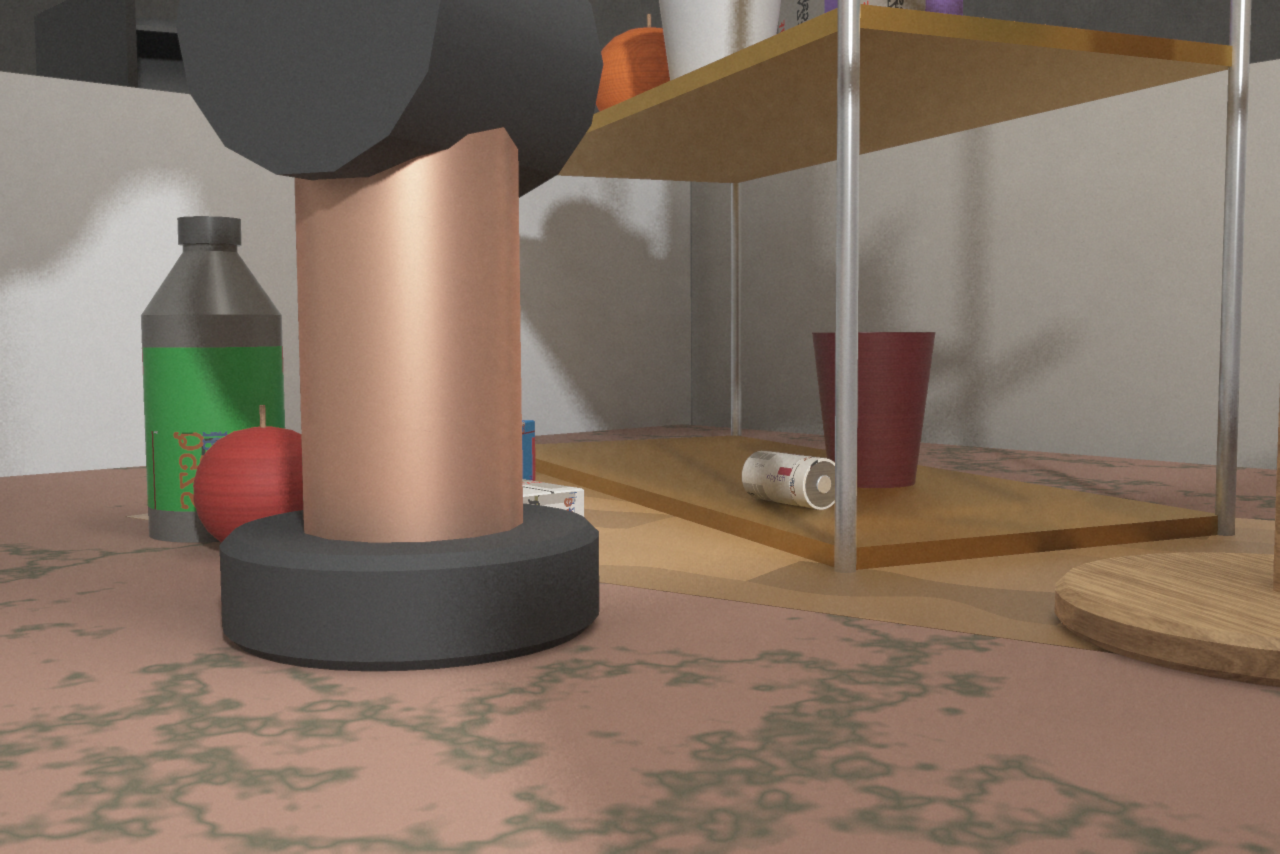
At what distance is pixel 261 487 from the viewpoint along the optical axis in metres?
0.546

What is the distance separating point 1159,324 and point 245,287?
685mm

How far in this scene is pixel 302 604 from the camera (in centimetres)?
37.3

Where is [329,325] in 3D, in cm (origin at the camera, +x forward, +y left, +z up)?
(39.4, 9.8, 3.2)

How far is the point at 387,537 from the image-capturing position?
394 millimetres

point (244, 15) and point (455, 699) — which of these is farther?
point (244, 15)

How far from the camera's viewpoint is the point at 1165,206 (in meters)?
0.951

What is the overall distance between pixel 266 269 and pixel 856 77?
0.633 meters

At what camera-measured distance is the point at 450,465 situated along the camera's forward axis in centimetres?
39.7

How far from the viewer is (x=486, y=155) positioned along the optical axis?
0.400 meters

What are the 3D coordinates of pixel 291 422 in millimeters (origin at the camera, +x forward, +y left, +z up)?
(1026, 285, 4)

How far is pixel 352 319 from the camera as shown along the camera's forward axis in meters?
0.391

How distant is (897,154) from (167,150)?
61.8 cm

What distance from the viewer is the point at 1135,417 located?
38.53 inches

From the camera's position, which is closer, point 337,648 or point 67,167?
point 337,648

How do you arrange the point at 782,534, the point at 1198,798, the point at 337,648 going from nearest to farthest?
the point at 1198,798, the point at 337,648, the point at 782,534

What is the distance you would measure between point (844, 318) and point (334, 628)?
245 millimetres
